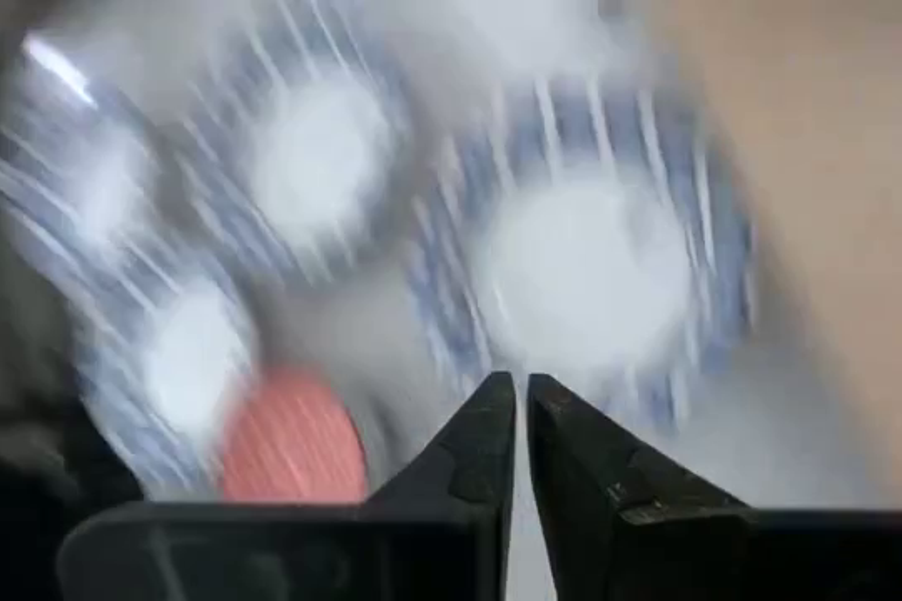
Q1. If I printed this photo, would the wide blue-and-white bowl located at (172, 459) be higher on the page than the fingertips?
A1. No.

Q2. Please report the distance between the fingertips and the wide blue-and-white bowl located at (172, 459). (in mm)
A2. The Euclidean distance from the gripper fingertips to the wide blue-and-white bowl located at (172, 459) is 379 millimeters.

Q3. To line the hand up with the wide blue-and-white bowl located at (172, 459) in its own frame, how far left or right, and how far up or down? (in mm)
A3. The in-plane displacement from the gripper axis to the wide blue-and-white bowl located at (172, 459) amounts to 229 millimeters to the left and 192 millimeters down.

